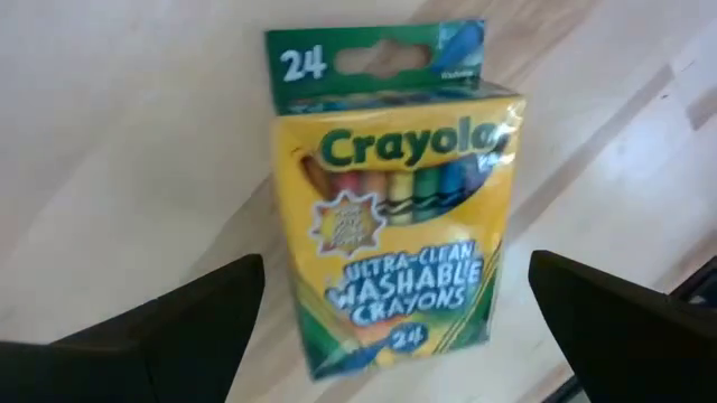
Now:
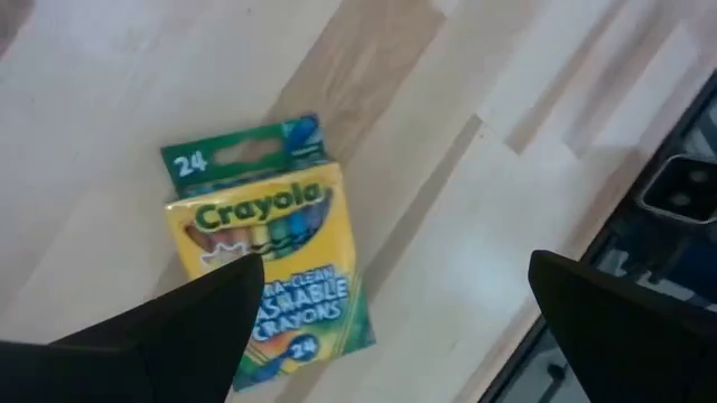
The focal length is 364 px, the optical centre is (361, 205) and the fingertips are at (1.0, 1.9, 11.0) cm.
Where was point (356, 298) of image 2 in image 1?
[485, 286]
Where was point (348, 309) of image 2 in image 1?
[473, 298]
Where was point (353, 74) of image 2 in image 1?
out of view
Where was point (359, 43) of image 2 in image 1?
out of view
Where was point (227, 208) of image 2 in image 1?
[367, 140]
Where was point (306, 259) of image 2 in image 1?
[447, 229]
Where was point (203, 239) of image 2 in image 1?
[323, 179]
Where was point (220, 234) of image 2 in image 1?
[348, 177]
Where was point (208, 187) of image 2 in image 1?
[335, 103]
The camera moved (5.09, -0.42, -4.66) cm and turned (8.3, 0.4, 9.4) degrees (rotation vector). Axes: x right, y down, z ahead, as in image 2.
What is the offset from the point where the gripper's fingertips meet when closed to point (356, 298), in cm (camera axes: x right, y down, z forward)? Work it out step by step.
In image 1: (485, 286)
Lens distortion: small
Corrected for the turn = (485, 286) rotated by (-8.3, -0.4, -9.4) degrees = (503, 321)
Shift in x = 503 − 356 = 147 px
Pixels from centre = 503 − 361 = 142 px
Depth = (focal length × move right − pixels from centre × move ahead) ÷ shift = (364 × 5.09 − 142 × (-4.66)) ÷ 147 = (1852.76 − (-661.72)) ÷ 147 = 2514.48 ÷ 147 = 17.1 cm
Right of the camera = (x − centre x) × depth ÷ focal length = (356 − 361) × 17.1 ÷ 364 = -0.2 cm
Down from the camera = (y − centre y) × depth ÷ focal length = (298 − 205) × 17.1 ÷ 364 = 4.4 cm
From the fingertips = (right, down, depth) − fingertips = (-0.2, 4.4, 17.1) − (1.0, 1.9, 11.0) = (-1.2, 2.5, 6.1) cm
If I closed now, would that point be between the fingertips? no
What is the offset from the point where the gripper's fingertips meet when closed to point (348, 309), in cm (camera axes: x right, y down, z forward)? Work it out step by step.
In image 1: (473, 298)
Lens distortion: small
Corrected for the turn = (473, 298) rotated by (-8.3, -0.4, -9.4) degrees = (494, 336)
Shift in x = 494 − 348 = 146 px
Pixels from centre = 494 − 361 = 133 px
Depth = (focal length × move right − pixels from centre × move ahead) ÷ shift = (364 × 5.09 − 133 × (-4.66)) ÷ 146 = (1852.76 − (-619.78)) ÷ 146 = 2472.54 ÷ 146 = 16.9 cm
Right of the camera = (x − centre x) × depth ÷ focal length = (348 − 361) × 16.9 ÷ 364 = -0.6 cm
Down from the camera = (y − centre y) × depth ÷ focal length = (309 − 205) × 16.9 ÷ 364 = 4.8 cm
From the fingertips = (right, down, depth) − fingertips = (-0.6, 4.8, 16.9) − (1.0, 1.9, 11.0) = (-1.6, 2.9, 5.9) cm
If I closed now, would that point be between the fingertips? no
